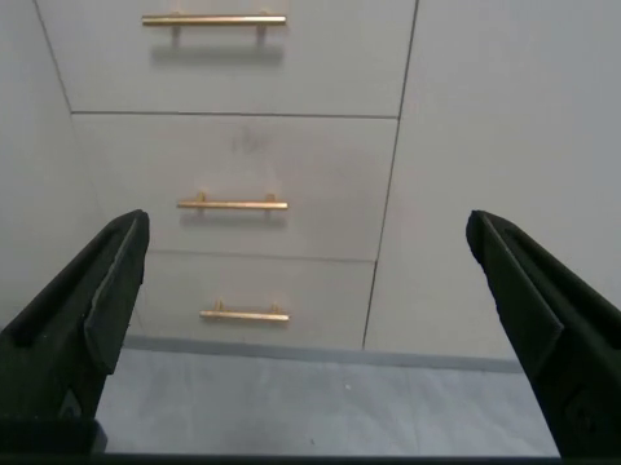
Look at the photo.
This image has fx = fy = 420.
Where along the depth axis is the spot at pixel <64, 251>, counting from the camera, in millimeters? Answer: 715 millimeters
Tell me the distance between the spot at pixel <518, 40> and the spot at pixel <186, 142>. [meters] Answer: 0.425 meters
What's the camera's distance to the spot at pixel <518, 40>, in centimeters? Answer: 49.8 centimeters
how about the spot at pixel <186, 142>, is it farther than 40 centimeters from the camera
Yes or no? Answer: yes
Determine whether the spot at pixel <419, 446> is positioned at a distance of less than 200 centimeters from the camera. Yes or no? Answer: yes
